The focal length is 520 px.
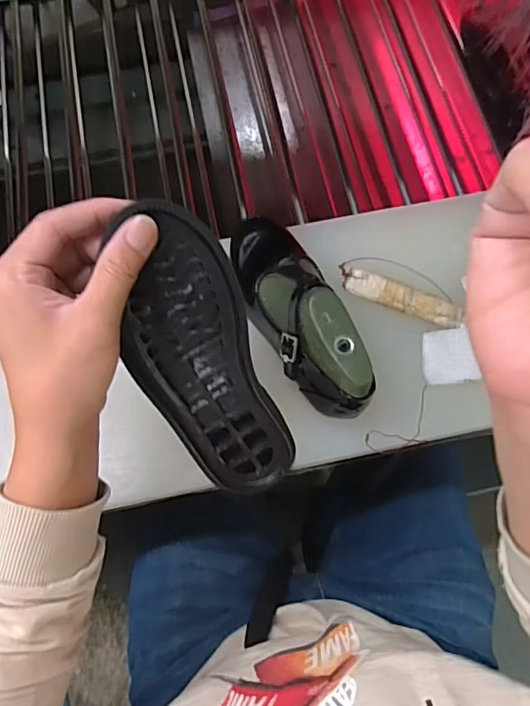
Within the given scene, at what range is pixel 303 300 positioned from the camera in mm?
418

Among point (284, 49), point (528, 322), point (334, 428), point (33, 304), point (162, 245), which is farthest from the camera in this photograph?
point (284, 49)

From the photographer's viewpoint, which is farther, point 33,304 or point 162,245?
point 162,245

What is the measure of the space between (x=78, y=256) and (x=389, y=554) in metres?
0.452

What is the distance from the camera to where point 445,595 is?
536mm

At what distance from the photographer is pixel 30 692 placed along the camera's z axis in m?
0.315

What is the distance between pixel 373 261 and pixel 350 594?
355 millimetres

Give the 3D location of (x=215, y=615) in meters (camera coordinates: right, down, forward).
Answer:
(-0.051, 0.269, 0.529)

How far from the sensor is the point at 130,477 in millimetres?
459

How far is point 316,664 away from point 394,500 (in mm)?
284

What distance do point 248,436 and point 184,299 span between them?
11.5cm

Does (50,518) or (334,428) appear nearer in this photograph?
(50,518)

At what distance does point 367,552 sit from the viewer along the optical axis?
0.585m

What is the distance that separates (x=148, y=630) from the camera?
0.536 meters

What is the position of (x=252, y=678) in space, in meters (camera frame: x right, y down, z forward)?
(-0.009, 0.241, 0.383)

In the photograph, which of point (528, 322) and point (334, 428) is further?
point (334, 428)

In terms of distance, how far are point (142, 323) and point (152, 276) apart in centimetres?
3.3

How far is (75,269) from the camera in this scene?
13.05 inches

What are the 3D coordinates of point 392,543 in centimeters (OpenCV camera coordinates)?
(14.2, 21.3, 57.5)

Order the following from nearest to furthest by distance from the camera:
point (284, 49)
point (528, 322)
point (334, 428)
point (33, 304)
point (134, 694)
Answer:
point (528, 322)
point (33, 304)
point (334, 428)
point (134, 694)
point (284, 49)

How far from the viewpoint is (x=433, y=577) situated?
0.546m

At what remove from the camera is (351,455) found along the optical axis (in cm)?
45.5

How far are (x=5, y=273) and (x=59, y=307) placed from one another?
3.4cm
